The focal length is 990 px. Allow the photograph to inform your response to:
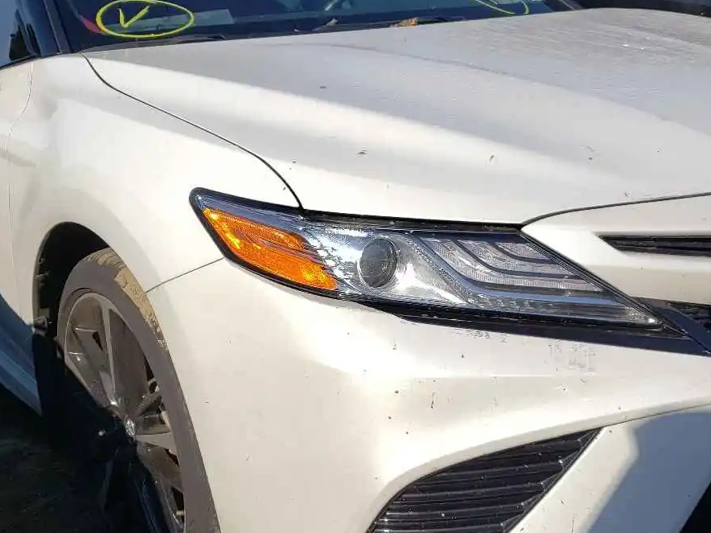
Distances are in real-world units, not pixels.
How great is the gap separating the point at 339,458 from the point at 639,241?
1.81 ft

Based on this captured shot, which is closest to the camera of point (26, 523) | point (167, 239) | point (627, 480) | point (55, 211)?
point (627, 480)

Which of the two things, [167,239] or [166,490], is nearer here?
[167,239]

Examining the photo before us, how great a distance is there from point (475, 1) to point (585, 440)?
1.63 m

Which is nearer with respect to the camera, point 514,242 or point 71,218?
point 514,242

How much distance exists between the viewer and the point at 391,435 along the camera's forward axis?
1.43m

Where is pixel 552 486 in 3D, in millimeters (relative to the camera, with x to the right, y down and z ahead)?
(288, 321, 1427)

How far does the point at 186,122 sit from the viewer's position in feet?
5.83

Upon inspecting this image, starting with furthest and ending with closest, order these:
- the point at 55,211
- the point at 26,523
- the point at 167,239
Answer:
the point at 26,523 > the point at 55,211 > the point at 167,239

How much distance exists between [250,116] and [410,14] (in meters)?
0.94

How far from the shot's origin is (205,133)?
1.72 m

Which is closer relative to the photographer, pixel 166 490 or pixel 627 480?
pixel 627 480

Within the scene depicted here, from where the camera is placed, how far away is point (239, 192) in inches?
63.1

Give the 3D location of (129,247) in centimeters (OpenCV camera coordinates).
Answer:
(-40, -3, 178)

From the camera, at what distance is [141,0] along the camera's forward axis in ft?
7.82

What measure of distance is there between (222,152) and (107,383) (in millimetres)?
757

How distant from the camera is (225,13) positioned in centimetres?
243

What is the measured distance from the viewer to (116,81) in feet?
6.59

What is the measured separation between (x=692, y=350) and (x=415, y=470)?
44 centimetres

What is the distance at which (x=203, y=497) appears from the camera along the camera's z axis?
1.75 m

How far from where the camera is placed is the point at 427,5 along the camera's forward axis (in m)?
2.61

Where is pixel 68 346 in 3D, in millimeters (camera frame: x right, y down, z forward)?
(-636, 177, 2246)

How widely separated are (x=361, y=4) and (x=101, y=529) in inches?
58.2
